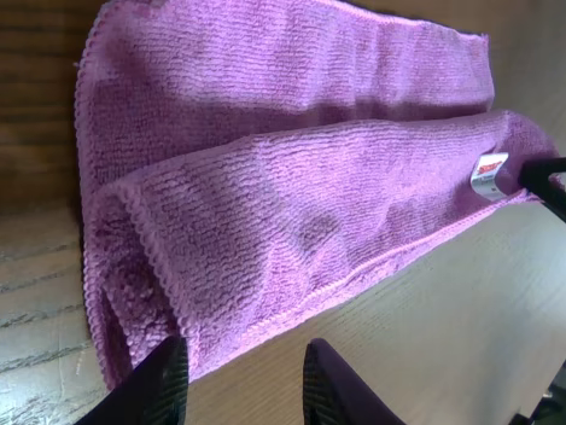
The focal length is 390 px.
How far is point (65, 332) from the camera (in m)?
0.12
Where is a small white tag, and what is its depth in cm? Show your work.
Pixel: (490, 161)
Endpoints: (487, 198), (490, 154)
Span in the image = sqrt((490 - 487)^2 + (198 - 154)^2) = 44 px
Real span ≈ 2.8 cm
Depth = focal length * real span / span in the image = 390 * 2.8 / 44 = 24.8 cm
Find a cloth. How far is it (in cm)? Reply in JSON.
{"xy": [305, 121], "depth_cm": 16.9}
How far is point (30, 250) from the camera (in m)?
0.11
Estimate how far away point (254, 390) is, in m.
0.19
